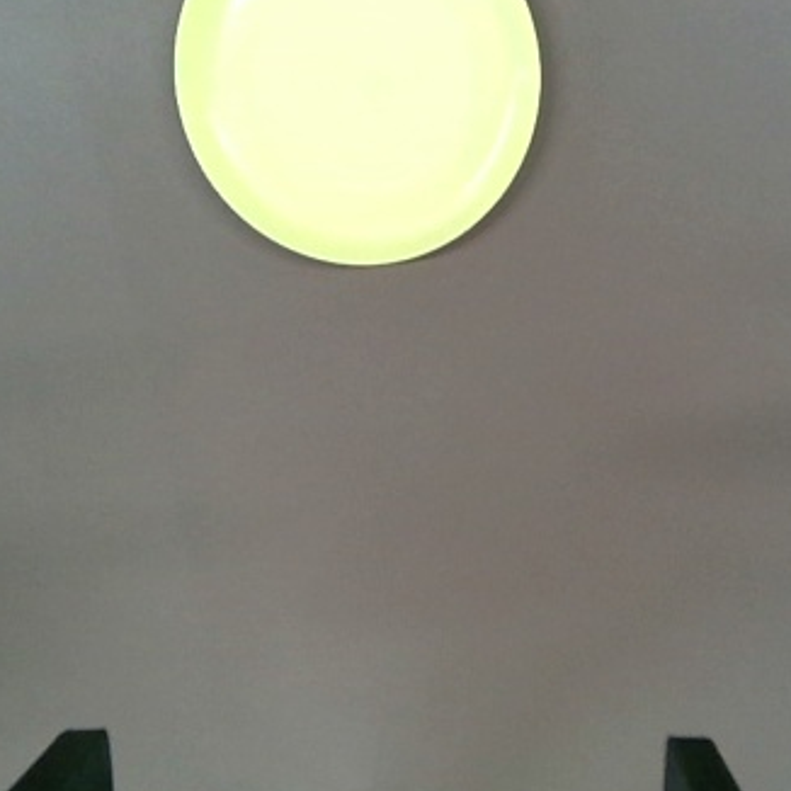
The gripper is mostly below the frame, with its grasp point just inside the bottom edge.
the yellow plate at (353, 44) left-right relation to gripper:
left
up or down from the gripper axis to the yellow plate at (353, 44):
up
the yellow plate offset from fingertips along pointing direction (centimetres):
34.1
